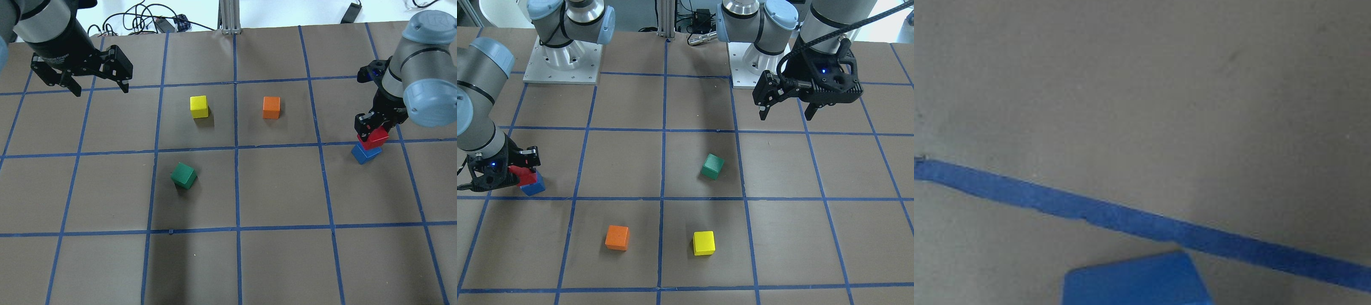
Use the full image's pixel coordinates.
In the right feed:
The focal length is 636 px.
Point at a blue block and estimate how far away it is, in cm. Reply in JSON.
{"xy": [1137, 293], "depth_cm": 21.2}
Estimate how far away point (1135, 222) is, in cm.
23.9
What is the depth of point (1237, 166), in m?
0.233
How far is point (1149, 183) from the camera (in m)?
0.235
